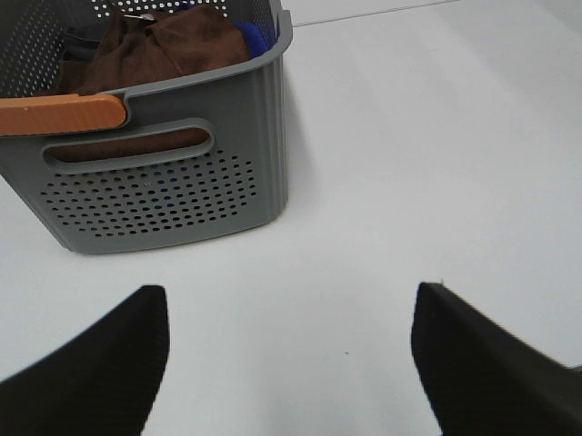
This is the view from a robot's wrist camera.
**Question:** Looking at the image, is the dark-brown towel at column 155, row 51 situated on the gripper's left or right?
**Answer:** Left

**Question:** you need to point at the dark-brown towel - up or down in your camera picture?
**Answer:** Up

**Question:** Please find the distance between the grey perforated basket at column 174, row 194 and the gripper's fingertips. A rough figure will do. Write numbers in words.
**Answer:** Two hundred seventy-four millimetres

**Question:** Before grasping the orange handle, does the gripper need to go left?
**Answer:** Yes

**Question:** Give me the range from the camera to the orange handle. A rough figure will do. Write numbers in words.
**Answer:** Two hundred eighty-five millimetres

**Question:** What forward advance puts the fingertips level with the dark-brown towel? A rough figure will do. Write numbers in words.
**Answer:** Three hundred seventy-six millimetres

**Question:** Find the gripper-frame vertical offset from the pointing axis to the orange handle. A rough figure will do. Write numbers in words.
**Answer:** Up by twenty-one millimetres

